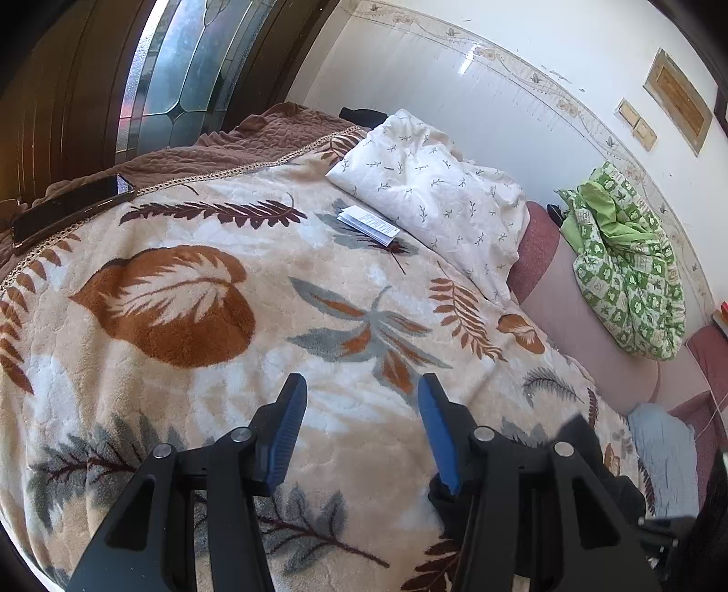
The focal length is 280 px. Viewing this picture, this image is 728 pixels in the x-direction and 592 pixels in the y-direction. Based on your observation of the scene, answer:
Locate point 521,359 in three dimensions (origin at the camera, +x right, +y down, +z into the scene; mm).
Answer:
(253, 84, 391)

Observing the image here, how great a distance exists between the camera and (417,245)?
43.4cm

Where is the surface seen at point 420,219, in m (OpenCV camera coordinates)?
(0.093, -0.139, 0.427)

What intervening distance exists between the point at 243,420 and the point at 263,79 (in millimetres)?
948

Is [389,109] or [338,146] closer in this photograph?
[338,146]

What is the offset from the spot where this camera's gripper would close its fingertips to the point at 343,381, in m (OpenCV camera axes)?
(-0.013, 0.017, 0.059)

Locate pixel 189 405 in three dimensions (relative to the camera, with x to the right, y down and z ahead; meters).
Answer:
(-0.098, 0.056, 0.130)

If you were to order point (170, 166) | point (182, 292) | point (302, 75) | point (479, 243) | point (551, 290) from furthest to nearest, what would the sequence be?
point (302, 75) > point (551, 290) > point (479, 243) > point (170, 166) > point (182, 292)

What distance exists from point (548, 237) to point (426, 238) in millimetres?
346

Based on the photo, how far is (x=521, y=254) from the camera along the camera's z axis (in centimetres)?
54.0

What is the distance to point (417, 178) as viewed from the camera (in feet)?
1.456

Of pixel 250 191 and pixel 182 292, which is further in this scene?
pixel 250 191

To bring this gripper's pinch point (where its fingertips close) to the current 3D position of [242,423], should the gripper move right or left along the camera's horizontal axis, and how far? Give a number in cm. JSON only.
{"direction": "left", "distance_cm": 6.9}

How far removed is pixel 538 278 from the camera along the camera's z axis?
529 mm

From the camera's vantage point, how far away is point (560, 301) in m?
0.522

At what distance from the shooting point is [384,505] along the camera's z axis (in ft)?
0.447

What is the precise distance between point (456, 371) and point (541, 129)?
78.9cm

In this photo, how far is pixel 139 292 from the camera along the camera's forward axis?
0.488 ft

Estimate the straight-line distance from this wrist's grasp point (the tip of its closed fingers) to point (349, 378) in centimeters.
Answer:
6.7

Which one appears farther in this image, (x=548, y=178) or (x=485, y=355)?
(x=548, y=178)

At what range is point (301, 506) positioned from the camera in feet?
0.406

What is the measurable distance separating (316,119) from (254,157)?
0.635 ft

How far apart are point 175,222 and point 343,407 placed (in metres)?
0.230

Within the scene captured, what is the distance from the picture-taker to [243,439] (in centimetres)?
7.1

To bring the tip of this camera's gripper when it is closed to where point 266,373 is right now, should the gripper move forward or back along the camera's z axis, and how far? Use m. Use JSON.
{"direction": "forward", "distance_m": 0.042}

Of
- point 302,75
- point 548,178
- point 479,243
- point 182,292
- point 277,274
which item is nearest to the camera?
point 182,292

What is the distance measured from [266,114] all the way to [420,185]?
333 millimetres
